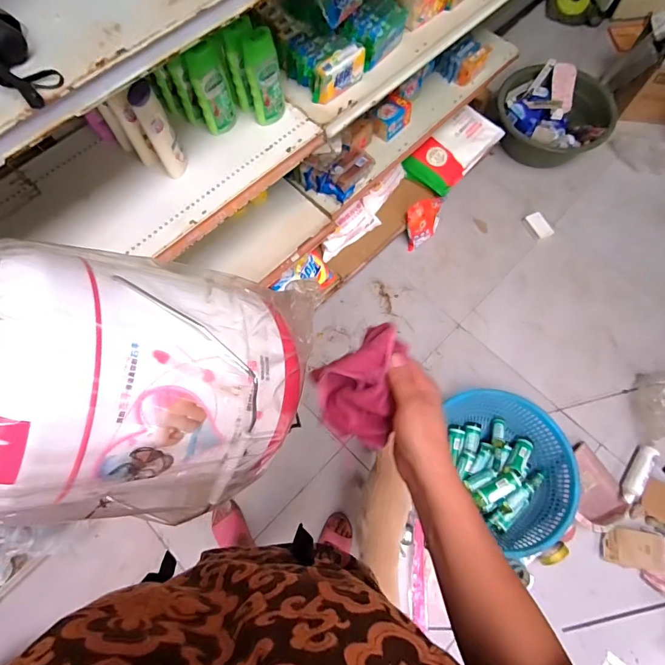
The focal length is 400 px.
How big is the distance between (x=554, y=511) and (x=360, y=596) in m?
1.097

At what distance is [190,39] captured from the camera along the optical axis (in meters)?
0.511

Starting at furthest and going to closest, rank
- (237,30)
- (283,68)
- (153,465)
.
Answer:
(283,68), (237,30), (153,465)

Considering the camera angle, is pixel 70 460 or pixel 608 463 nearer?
pixel 70 460

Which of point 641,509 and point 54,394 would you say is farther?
point 641,509

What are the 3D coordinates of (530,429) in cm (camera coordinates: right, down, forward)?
(61.1, 30.0, 123.2)

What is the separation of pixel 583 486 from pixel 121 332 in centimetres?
145.9

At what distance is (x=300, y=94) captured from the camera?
2.780 ft

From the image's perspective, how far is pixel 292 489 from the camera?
1.241m

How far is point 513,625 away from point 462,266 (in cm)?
131.6

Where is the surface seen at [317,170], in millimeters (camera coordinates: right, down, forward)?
(-41, -427, 1051)

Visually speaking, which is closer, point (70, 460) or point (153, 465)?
point (70, 460)

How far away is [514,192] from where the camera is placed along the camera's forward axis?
1489mm

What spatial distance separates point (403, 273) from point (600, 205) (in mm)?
762

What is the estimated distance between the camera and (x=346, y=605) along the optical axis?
0.265 metres

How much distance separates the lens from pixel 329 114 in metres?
0.835

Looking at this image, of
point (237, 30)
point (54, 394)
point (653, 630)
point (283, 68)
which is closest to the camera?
point (54, 394)

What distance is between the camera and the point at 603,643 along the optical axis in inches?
43.99

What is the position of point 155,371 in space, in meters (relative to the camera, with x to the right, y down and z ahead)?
(-0.103, 0.023, 0.233)

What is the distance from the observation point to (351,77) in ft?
2.768

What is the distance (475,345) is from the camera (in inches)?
54.57

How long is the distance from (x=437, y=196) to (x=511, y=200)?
29.5 centimetres

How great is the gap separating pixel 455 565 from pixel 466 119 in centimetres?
152.1
